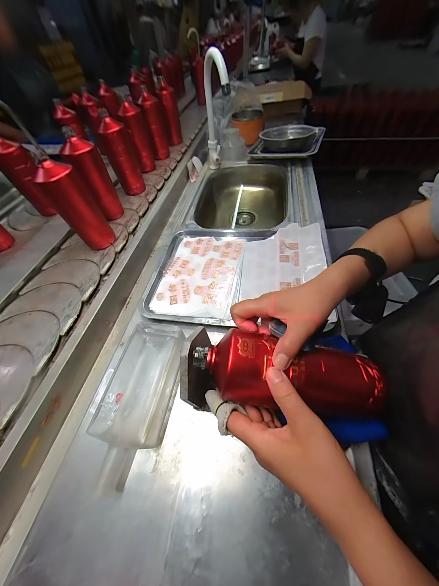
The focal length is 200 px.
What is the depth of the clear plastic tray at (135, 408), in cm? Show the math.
Edges: (173, 325), (98, 493)
True size ~ 29.2 cm
Size in the image = sqrt((173 - 98)**2 + (493 - 325)**2) = 184 px
Distance from the camera = focal length * true size / size in the image = 200 * 29.2 / 184 = 31.7 cm
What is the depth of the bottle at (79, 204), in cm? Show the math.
Edges: (44, 160), (106, 248)
True size ~ 25.5 cm
Size in the image = sqrt((106 - 44)**2 + (248 - 160)**2) = 108 px
Distance from the camera = focal length * true size / size in the image = 200 * 25.5 / 108 = 47.2 cm
